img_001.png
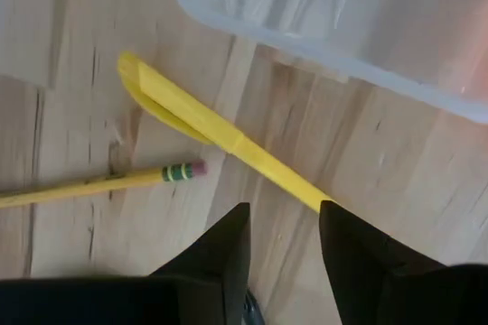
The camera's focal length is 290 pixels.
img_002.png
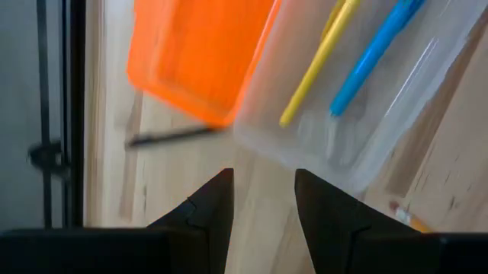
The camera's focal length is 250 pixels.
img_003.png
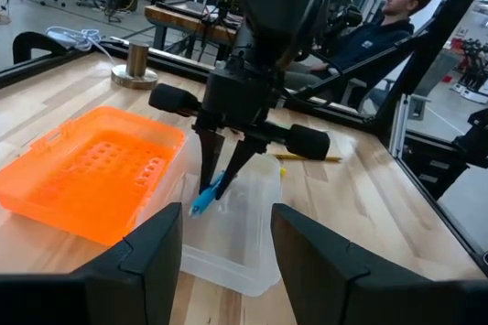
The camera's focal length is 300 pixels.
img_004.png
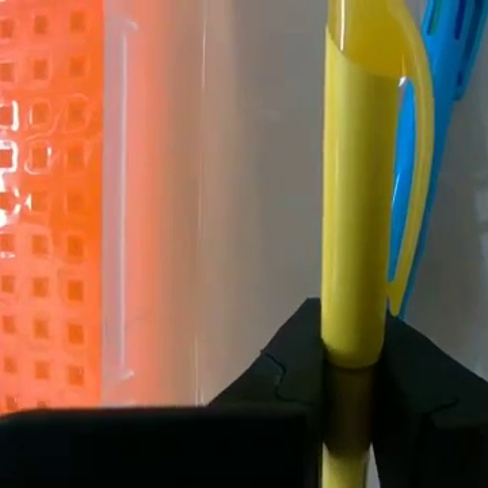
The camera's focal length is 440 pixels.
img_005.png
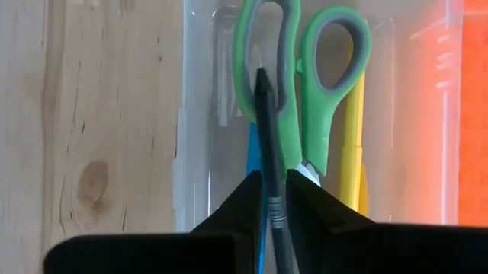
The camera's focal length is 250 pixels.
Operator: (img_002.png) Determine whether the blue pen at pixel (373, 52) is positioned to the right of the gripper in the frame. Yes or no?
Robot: yes
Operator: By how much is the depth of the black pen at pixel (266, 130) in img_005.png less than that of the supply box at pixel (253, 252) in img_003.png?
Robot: 19.6 cm
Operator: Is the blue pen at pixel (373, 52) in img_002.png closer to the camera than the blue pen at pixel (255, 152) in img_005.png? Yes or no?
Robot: no
